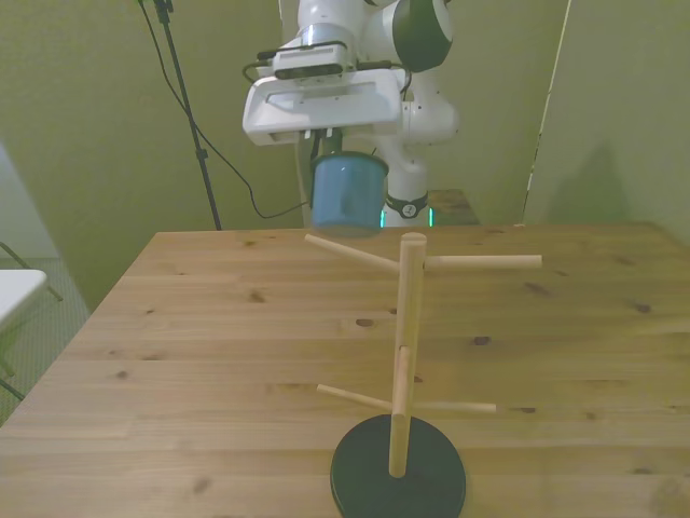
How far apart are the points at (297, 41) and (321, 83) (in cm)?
5.9
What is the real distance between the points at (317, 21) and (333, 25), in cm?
2.3
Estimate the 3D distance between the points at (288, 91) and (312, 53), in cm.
5.4
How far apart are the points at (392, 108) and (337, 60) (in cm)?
9.7
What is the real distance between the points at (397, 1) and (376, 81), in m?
0.145
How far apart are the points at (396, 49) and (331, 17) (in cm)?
10.0
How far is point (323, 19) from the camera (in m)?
0.518
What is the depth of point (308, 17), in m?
0.529
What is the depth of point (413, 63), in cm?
57.9
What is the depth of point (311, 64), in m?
0.520
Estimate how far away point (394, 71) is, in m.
0.504
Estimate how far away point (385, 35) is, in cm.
56.7
